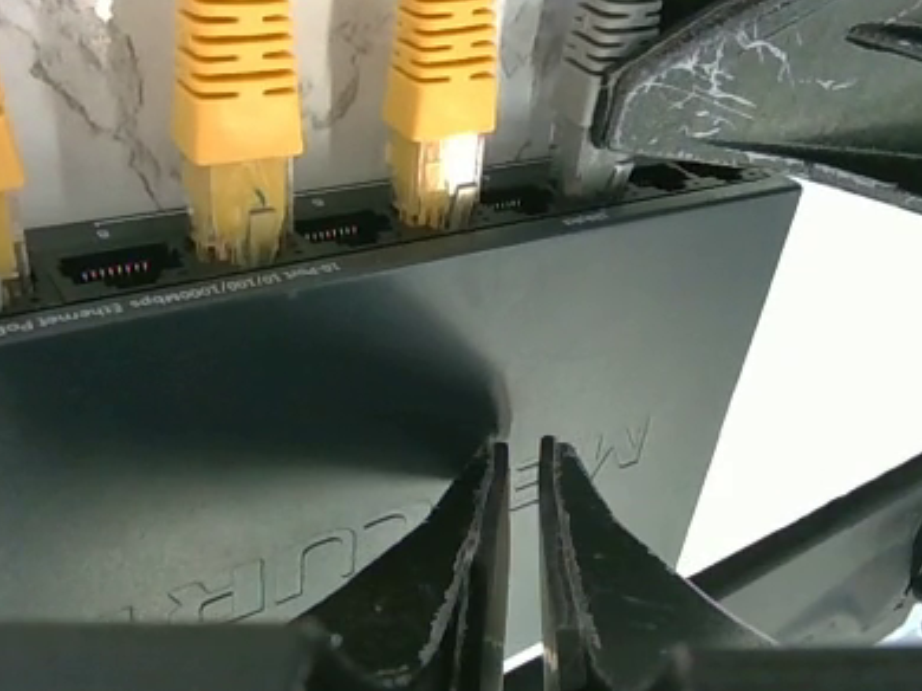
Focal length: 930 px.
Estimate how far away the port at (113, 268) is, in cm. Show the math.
True size ~ 1.3 cm
Opposite edges: (64, 276), (183, 259)
Apparent size = sqrt((183 - 64)**2 + (276 - 259)**2) = 120 px
Depth = focal length * true size / apparent size = 930 * 1.3 / 120 = 10.1 cm
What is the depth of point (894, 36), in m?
0.127
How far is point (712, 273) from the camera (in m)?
0.163
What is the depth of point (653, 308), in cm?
15.7
